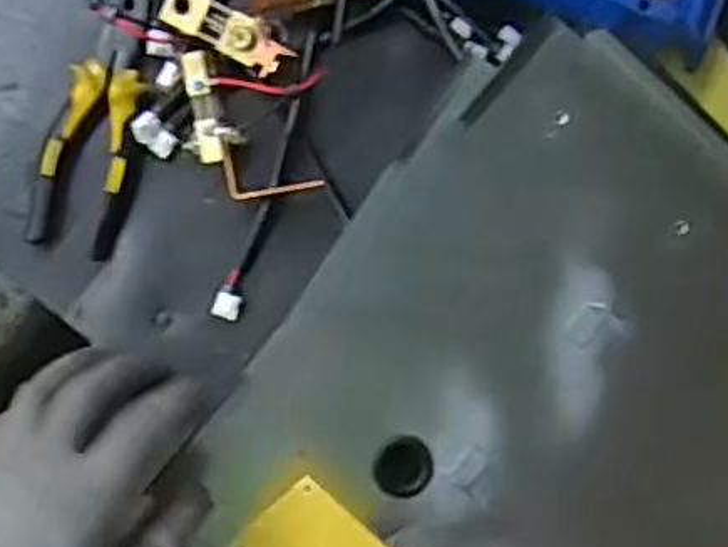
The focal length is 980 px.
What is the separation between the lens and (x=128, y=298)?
0.571 metres

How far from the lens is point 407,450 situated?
48.5 centimetres

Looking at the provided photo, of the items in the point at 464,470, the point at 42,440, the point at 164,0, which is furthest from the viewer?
the point at 164,0

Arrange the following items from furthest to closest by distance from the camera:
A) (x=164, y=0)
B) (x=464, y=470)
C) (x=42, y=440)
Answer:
1. (x=164, y=0)
2. (x=464, y=470)
3. (x=42, y=440)

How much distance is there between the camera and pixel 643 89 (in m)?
0.488

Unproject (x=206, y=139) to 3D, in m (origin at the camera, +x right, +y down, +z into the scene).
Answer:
(-0.089, -0.076, 0.550)

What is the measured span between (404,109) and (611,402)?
0.203 meters

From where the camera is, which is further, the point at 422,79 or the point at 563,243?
the point at 422,79

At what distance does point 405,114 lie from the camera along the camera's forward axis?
1.878 feet

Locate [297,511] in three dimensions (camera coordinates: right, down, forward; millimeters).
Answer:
(-32, 112, 462)

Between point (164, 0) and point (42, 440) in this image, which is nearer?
point (42, 440)

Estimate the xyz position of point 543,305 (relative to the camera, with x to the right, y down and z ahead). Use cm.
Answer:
(8.9, 1.6, 49.2)

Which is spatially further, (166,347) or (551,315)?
(166,347)

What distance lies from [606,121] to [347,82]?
6.60 inches

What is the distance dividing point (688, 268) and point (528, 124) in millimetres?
116

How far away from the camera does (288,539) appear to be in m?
0.464

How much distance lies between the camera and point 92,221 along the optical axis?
57.0cm

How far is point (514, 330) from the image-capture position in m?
0.487

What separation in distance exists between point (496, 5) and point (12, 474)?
1.254 ft

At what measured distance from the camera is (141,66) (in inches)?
22.15

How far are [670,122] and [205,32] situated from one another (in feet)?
0.855

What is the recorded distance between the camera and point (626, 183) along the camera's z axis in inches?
19.56

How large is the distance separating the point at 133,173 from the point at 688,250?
312 millimetres
